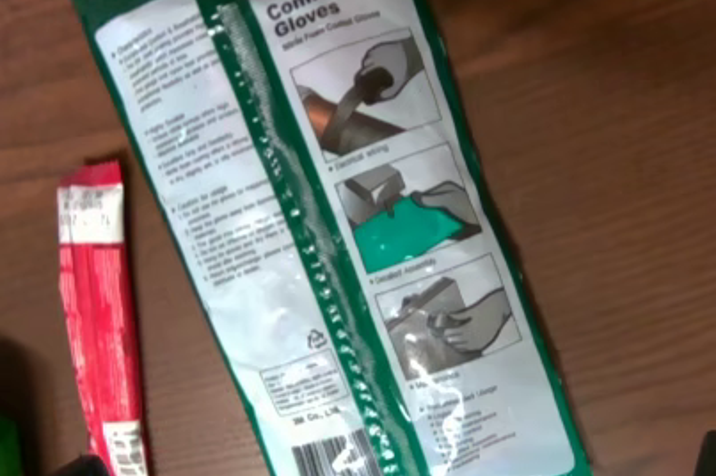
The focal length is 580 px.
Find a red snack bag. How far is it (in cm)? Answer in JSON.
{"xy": [93, 190], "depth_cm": 24.5}
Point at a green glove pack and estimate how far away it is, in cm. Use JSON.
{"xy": [274, 64], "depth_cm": 22.5}
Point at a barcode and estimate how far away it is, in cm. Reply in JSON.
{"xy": [342, 475], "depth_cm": 25.4}
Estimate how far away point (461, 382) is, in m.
0.239
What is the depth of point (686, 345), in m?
0.246
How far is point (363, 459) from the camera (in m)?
0.251
